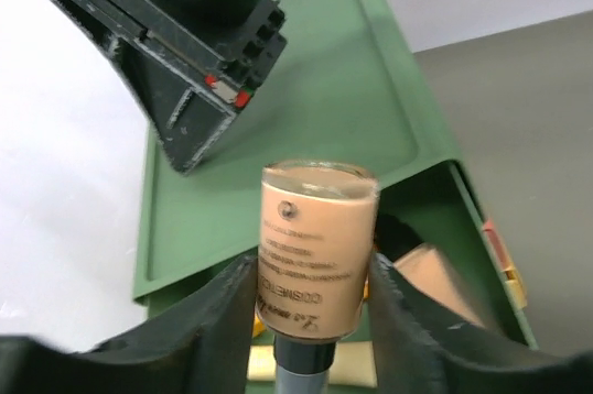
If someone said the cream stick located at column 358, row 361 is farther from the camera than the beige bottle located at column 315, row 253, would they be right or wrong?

Right

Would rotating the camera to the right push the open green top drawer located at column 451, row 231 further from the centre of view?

No

